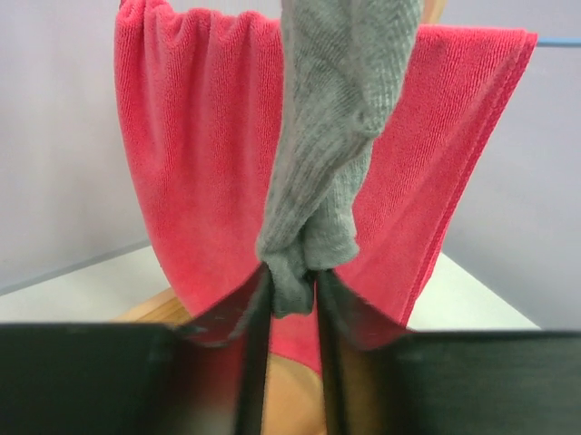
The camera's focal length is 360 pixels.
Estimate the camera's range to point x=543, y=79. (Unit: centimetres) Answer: 48.9 cm.
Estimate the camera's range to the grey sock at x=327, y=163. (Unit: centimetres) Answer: 11.4 cm.
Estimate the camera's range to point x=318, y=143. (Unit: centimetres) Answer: 11.4 cm.
